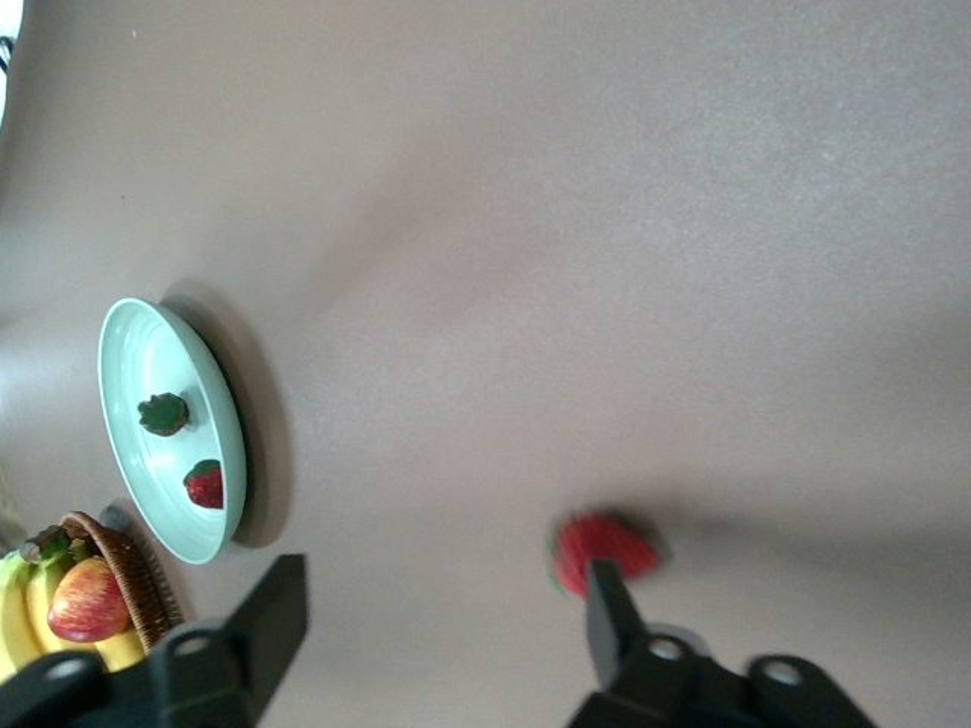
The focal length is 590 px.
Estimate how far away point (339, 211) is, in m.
0.295
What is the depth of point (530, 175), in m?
0.222
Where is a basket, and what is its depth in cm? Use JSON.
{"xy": [129, 584], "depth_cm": 55.1}
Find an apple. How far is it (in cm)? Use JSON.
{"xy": [88, 601], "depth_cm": 54.0}
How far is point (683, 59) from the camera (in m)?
0.180
